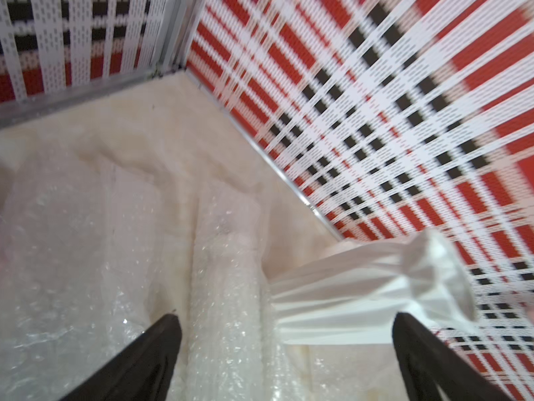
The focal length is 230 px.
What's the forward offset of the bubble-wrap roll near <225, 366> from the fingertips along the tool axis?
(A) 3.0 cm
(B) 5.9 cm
B
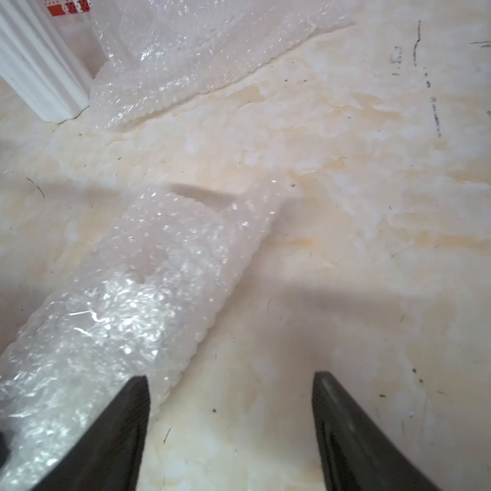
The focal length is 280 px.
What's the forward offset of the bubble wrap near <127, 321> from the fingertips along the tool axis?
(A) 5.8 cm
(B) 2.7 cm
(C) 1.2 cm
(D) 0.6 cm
A
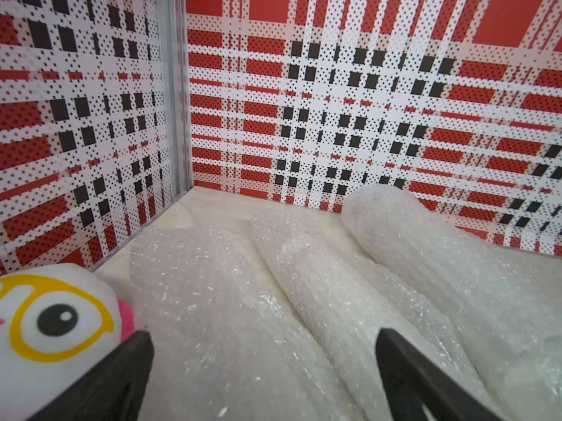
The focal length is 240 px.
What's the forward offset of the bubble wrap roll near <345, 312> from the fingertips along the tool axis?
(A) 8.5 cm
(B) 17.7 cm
A
